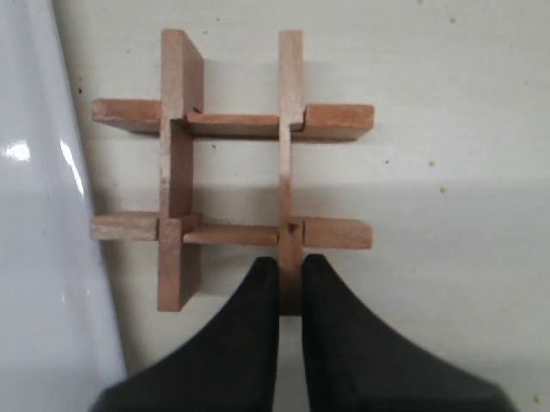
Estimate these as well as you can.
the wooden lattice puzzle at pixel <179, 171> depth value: 12.2 cm
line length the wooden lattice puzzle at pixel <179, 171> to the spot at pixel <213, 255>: 3.1 cm
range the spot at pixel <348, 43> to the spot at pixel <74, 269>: 11.4 cm
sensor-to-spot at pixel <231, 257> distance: 13.6 cm
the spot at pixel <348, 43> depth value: 13.7 cm
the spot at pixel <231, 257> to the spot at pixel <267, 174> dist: 2.9 cm
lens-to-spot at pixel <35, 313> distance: 13.6 cm
